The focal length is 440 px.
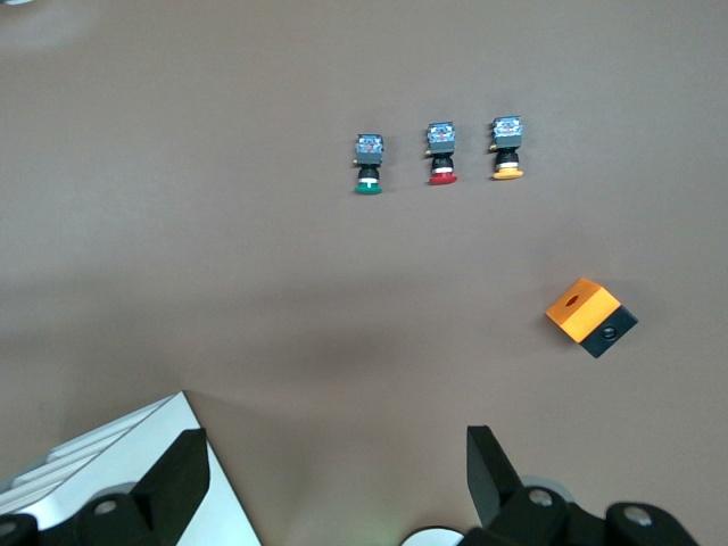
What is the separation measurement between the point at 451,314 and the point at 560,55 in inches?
15.04

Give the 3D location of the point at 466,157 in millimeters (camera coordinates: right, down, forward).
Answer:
(140, -164, 616)

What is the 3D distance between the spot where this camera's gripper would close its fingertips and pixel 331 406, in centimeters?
56.2

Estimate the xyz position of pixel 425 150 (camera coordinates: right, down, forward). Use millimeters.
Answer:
(84, -175, 622)

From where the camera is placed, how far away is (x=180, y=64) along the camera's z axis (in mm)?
646

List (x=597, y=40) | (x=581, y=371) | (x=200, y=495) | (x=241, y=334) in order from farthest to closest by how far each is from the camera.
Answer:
(x=241, y=334) → (x=581, y=371) → (x=597, y=40) → (x=200, y=495)

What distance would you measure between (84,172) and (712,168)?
2.996 ft

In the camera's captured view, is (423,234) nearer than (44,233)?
Yes

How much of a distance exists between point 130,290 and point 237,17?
0.45 meters

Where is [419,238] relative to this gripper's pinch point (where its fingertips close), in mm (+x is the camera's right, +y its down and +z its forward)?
(87, -113, 479)

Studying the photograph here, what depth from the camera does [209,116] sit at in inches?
25.69

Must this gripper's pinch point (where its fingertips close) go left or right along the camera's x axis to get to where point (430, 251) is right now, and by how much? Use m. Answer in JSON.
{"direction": "right", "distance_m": 0.104}

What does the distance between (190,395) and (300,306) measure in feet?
0.82

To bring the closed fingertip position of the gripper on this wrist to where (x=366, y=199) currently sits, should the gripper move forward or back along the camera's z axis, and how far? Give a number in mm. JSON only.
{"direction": "forward", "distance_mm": 479}

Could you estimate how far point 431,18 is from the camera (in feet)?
1.94

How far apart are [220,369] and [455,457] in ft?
1.32

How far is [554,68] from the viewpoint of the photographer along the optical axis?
58.2 cm

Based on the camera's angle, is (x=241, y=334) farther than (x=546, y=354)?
Yes

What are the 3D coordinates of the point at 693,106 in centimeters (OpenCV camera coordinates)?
(42.5, -21.9, 56.7)

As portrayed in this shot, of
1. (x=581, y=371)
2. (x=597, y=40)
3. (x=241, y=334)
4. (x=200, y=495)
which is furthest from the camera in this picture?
(x=241, y=334)

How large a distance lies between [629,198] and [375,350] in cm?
41.8

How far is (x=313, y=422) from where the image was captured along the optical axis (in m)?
0.71

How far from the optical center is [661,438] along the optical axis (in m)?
0.64

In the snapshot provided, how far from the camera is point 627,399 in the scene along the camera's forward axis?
64.0 cm

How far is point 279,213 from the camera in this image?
663 millimetres

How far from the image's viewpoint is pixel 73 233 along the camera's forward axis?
0.71m

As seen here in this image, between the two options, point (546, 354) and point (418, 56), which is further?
point (546, 354)
